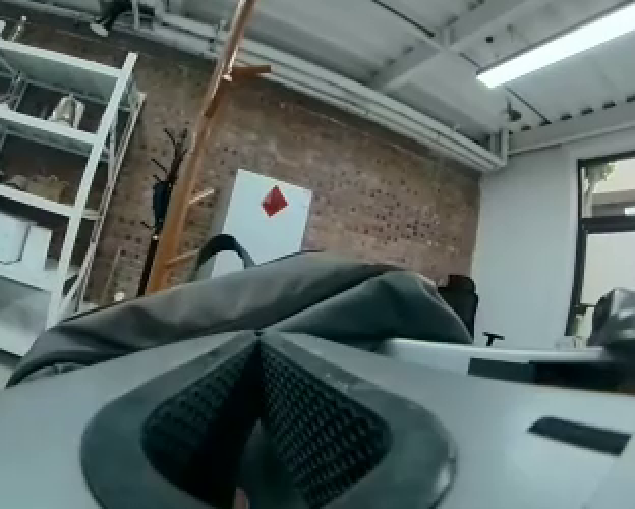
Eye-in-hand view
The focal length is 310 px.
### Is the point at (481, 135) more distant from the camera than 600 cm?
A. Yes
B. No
B

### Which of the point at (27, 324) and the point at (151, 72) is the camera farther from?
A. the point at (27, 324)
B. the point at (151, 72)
B

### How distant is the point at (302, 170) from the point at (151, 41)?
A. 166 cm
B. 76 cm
A

